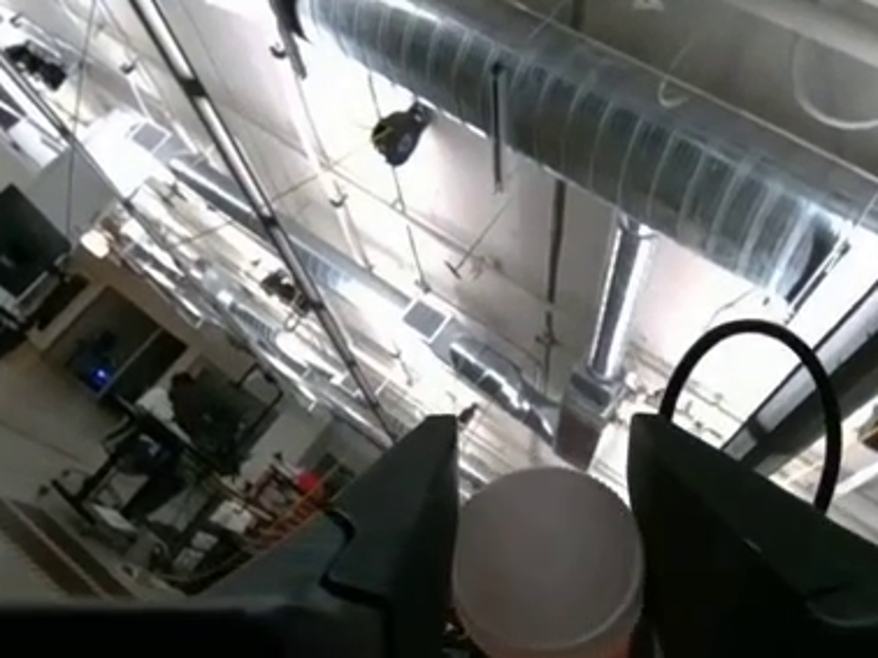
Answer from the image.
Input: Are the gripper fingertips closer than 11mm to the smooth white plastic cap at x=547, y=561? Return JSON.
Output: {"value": false}
